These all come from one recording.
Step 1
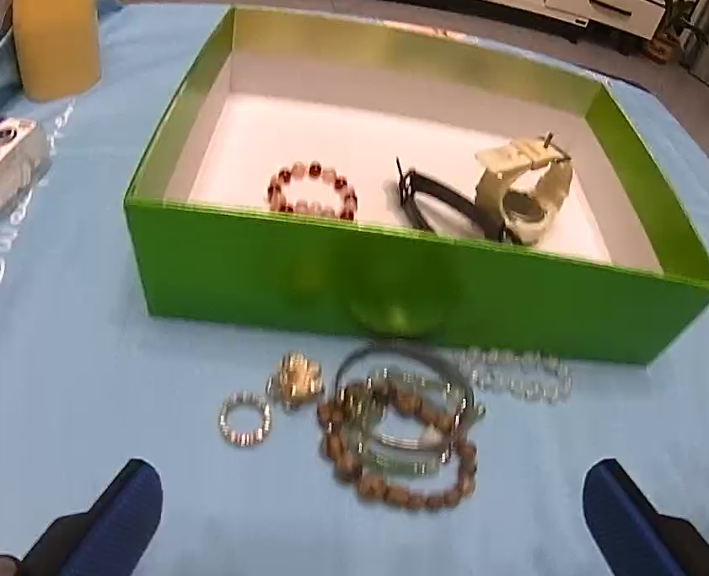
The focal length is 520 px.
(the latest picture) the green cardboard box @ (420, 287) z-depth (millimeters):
214
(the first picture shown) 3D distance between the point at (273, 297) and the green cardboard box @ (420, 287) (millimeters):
62
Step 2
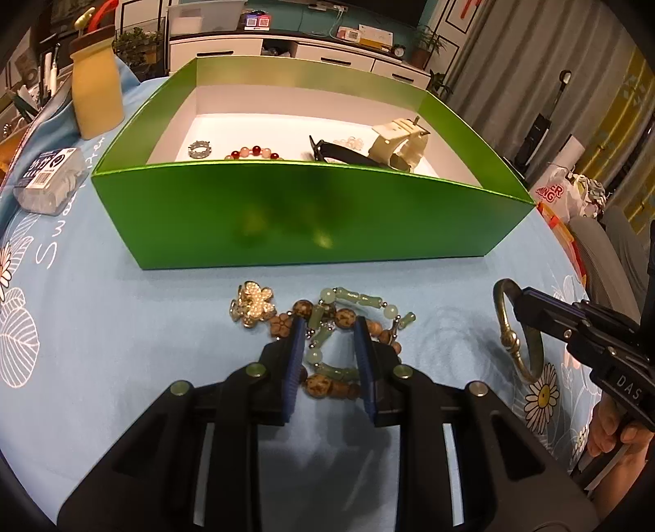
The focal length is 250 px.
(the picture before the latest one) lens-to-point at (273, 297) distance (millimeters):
220
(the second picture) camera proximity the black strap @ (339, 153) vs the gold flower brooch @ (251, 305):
gold flower brooch
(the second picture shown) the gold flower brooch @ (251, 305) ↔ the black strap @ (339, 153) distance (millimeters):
146
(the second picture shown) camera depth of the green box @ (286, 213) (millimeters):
110
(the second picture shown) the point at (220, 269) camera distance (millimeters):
136
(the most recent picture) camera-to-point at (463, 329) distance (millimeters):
154
